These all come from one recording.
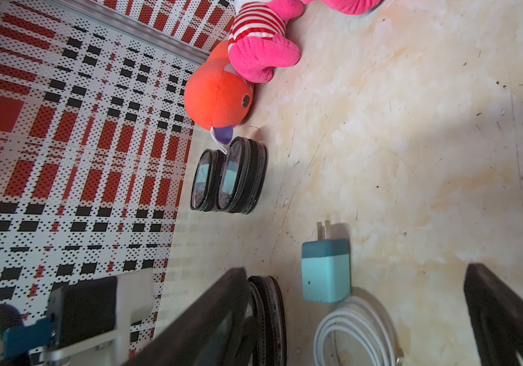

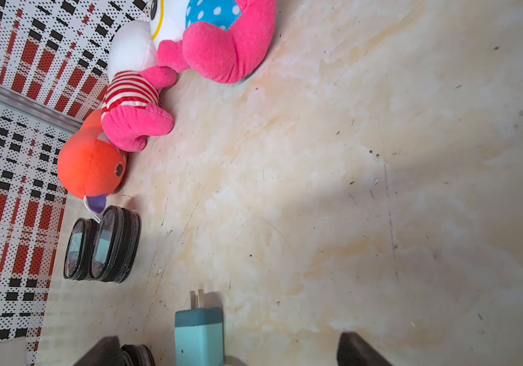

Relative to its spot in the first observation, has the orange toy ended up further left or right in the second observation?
Left
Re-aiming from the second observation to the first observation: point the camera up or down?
Down
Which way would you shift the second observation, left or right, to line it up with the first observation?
Right
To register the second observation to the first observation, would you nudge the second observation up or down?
Up
